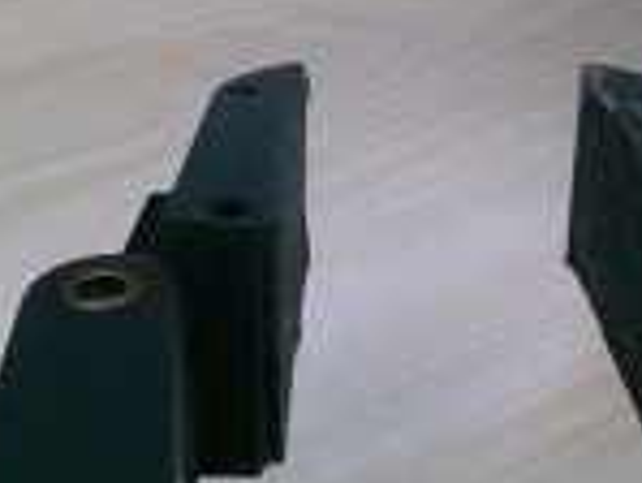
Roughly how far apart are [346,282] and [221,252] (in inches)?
4.63

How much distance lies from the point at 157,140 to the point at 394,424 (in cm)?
8.5

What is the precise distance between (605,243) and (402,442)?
0.088 meters

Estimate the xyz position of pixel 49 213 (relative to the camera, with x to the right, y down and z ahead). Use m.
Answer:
(-0.057, -0.006, 0.204)

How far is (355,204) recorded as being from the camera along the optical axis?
8.20 inches

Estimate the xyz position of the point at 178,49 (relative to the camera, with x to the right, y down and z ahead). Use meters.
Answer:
(-0.035, -0.048, 0.232)

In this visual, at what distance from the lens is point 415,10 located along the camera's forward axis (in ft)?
0.802

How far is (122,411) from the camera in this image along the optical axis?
0.064 metres

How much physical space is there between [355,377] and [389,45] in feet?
0.305

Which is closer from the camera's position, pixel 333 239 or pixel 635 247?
pixel 635 247

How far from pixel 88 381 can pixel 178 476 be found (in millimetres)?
11

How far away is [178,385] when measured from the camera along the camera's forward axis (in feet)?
0.222

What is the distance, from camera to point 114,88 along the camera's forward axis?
0.224 meters

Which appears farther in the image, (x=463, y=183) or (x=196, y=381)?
(x=463, y=183)

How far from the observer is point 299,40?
0.236 meters

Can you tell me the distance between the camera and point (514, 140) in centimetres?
22.1

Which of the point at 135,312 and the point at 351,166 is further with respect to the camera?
the point at 351,166

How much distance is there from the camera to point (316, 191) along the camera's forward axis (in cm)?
21.0

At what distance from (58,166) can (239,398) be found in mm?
139

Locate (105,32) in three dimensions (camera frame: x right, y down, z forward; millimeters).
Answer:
(-54, -53, 235)

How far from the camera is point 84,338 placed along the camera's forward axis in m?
0.071
